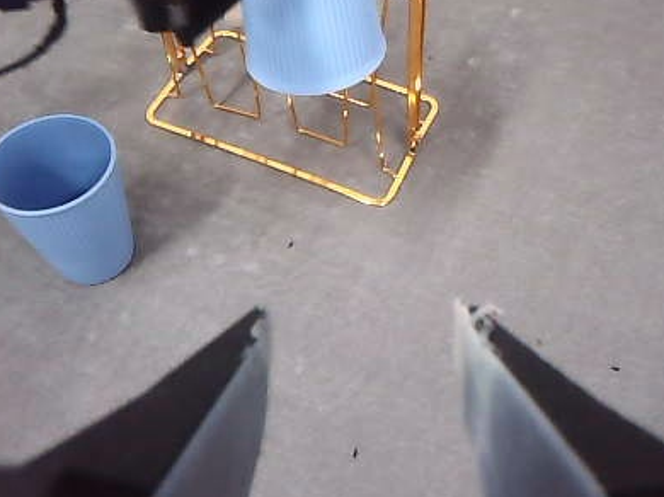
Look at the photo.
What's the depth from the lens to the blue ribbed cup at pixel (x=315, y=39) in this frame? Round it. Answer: 43 centimeters
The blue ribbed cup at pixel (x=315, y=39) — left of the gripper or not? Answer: yes
